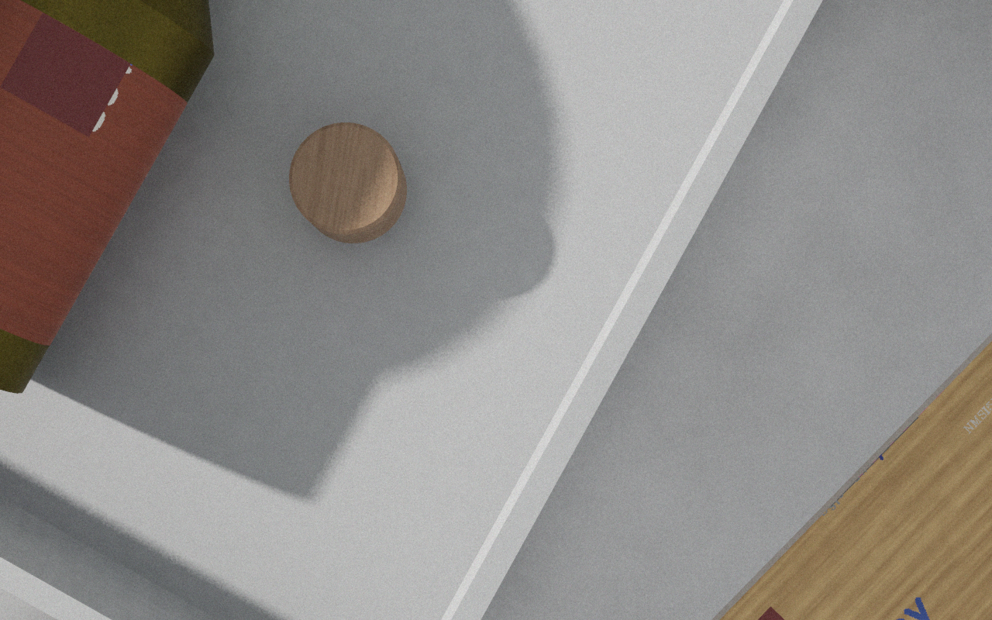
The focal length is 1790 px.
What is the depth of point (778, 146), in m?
0.526
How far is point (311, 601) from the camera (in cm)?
51.7
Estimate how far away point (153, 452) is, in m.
0.519
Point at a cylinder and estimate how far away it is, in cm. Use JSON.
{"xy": [348, 182], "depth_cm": 49.3}
